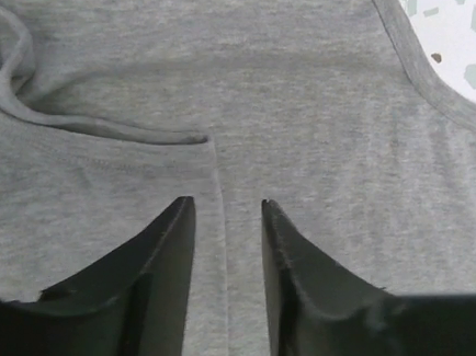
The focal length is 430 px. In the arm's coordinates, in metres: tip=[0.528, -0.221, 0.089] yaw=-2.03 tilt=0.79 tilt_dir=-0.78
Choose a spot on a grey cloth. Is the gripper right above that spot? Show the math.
Grey cloth: pixel (195, 33)
Going straight down, the gripper lands at: (192, 172)
Error right in the image ≈ 0.003 m
Error up in the image ≈ 0.067 m
Image right, in the arm's axes = (cos(yaw), sin(yaw)) = (cos(-2.03), sin(-2.03)) = (-0.443, -0.896)
Image up, in the arm's axes = (-sin(yaw), cos(yaw)) = (0.896, -0.443)
Move = error right × image right + error up × image up = 0.003 × (-0.443, -0.896) + 0.067 × (0.896, -0.443) = (0.059, -0.032) m
New position = tip + move = (0.528, -0.221) + (0.059, -0.032) = (0.587, -0.253) m
Length of the move = √(0.059² + (-0.032)²) = 0.067 m
Lined up (within 0.02 m)? 0.067 ≥ 0.02, so no
